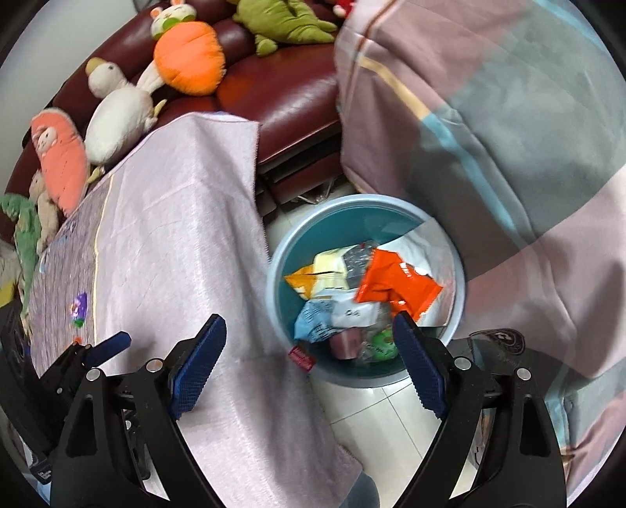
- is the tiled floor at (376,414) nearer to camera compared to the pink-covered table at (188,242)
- No.
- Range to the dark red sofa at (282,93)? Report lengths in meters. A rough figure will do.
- 0.47m.
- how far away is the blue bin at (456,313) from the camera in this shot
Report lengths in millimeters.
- 218mm.
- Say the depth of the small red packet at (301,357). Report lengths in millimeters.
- 242mm.
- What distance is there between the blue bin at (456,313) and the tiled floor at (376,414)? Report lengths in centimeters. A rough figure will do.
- 50cm.
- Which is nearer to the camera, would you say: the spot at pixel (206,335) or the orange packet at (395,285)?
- The spot at pixel (206,335).
